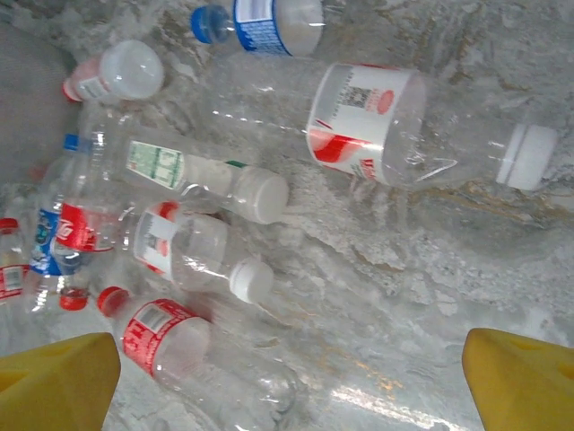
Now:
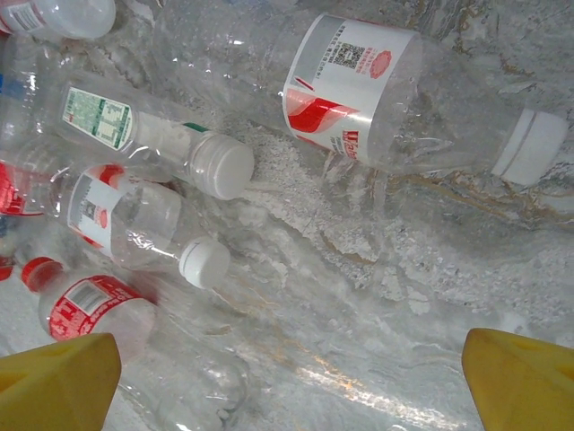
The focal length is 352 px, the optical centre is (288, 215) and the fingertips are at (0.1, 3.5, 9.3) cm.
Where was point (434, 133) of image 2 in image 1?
[439, 153]
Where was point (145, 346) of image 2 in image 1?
[204, 358]
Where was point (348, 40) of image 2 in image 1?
[357, 85]
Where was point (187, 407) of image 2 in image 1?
[244, 410]
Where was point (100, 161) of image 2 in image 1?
[159, 199]
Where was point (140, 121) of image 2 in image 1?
[189, 163]
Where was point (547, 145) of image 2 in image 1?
[540, 153]
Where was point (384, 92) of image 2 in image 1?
[390, 125]
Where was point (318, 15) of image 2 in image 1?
[330, 66]
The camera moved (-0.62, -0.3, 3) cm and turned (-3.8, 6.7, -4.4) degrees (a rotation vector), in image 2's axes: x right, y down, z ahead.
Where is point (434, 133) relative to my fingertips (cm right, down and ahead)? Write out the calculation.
In image 1: (439, 153)
Lens distortion: small
With the camera's turn undone = (439, 153) rotated by (3.8, -6.7, 4.4) degrees = (399, 142)
Shift in x = 399 - 434 = -35 px
Pixels from centre = 399 - 288 = 111 px
Depth = (focal length * move right - pixels from centre * move ahead) / shift = (352 * (-0.62) - 111 * 3) / (-35) = (-218.24 - 333) / (-35) = -551.24 / (-35) = 15.7 cm
Right of the camera = (x - centre x) * depth / focal length = (434 - 288) * 15.7 / 352 = 6.5 cm
Down from the camera = (y - centre y) * depth / focal length = (133 - 215) * 15.7 / 352 = -3.7 cm
From the fingertips = (right, down, depth) - fingertips = (6.5, -3.7, 15.7) - (0.1, 3.5, 9.3) = (6.4, -7.2, 6.4) cm
Between the fingers? no
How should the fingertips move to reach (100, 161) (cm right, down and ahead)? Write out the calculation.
In image 1: (159, 199)
Lens distortion: small, but there's too little parallax to triangulate reliably
Depth ≈ 26.1 cm
Right of the camera ≈ -14.1 cm
Down from the camera ≈ -4.1 cm
From the fingertips = (right, down, depth) - fingertips = (-14.1, -4.1, 26.1) - (0.1, 3.5, 9.3) = (-14.2, -7.6, 16.8) cm
Between the fingers? no
